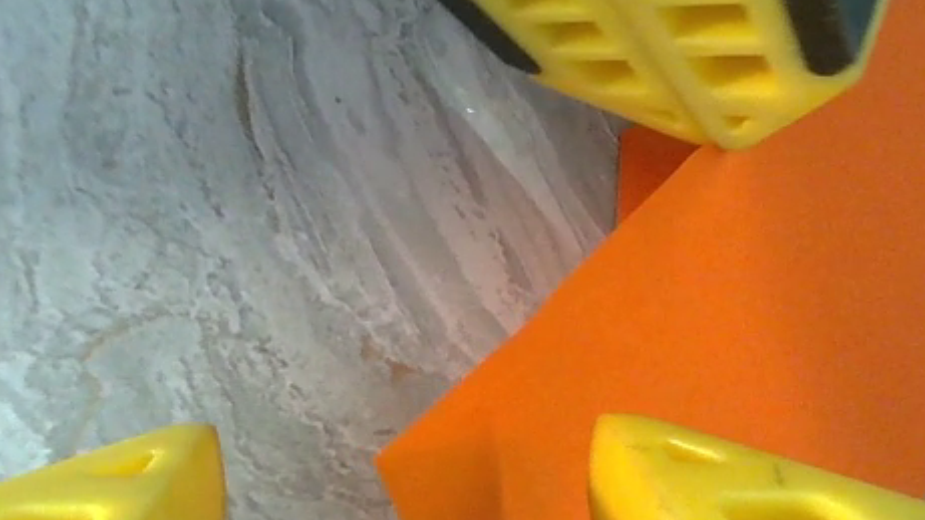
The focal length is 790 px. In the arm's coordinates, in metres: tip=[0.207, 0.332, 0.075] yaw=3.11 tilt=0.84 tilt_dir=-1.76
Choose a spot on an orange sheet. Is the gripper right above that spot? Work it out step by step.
Orange sheet: at (819, 300)
Going straight down, the gripper lands at: (408, 458)
Error right in the image: about 0.075 m
Error up in the image: about 0.024 m
Image right, in the arm's axes = (cos(yaw), sin(yaw)) = (cos(3.11), sin(3.11)) = (-1.000, 0.032)
Image up, in the arm's axes = (-sin(yaw), cos(yaw)) = (-0.032, -1.000)
Move = error right * image right + error up * image up = 0.075 * (-1.000, 0.032) + 0.024 * (-0.032, -1.000) = (-0.076, -0.022) m
Target = tip + move = (0.207, 0.332) + (-0.076, -0.022) = (0.131, 0.310) m
Distance to move = sqrt((-0.076)^2 + (-0.022)^2) = 0.079 m
Lined up (within 0.02 m)? 0.079 >= 0.02, so no
